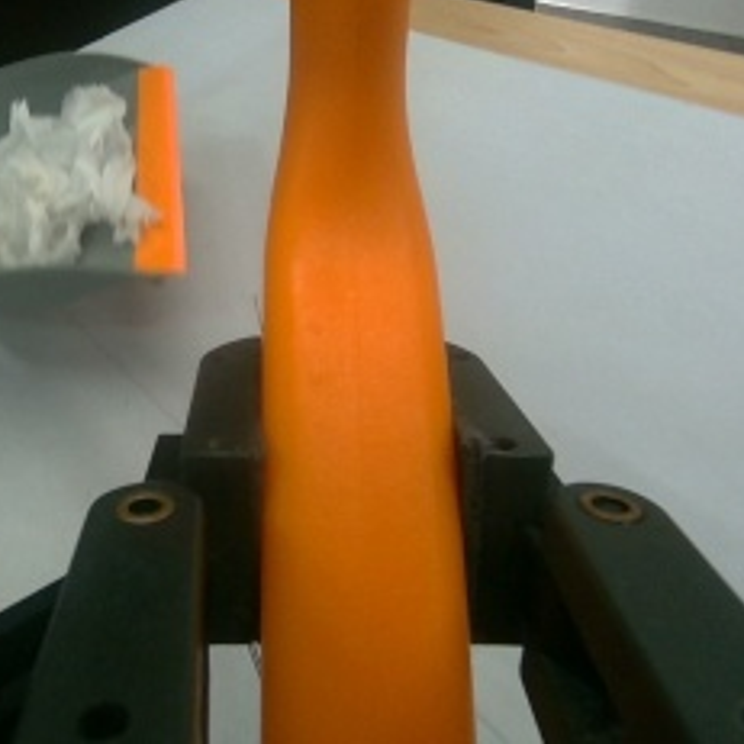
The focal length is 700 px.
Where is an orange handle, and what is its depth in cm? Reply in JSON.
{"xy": [365, 600], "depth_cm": 7.2}
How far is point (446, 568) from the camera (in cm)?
7.4
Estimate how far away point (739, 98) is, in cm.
38.2
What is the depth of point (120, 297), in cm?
32.2
